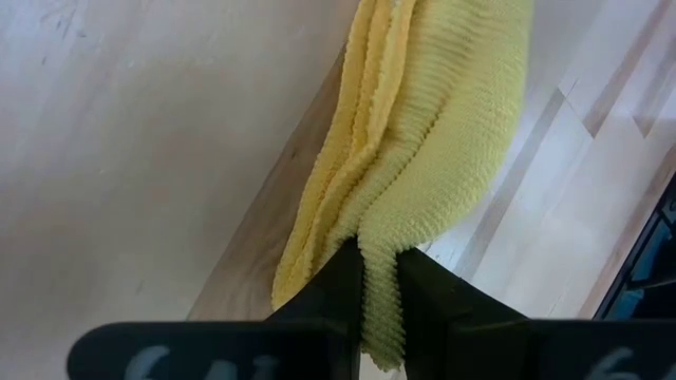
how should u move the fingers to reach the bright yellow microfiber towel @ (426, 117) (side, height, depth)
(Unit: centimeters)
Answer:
Should be 1.8 cm right, 4.0 cm up and 1.8 cm forward.
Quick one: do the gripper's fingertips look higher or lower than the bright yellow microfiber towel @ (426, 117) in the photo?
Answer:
The gripper's fingertips are lower in the photo.
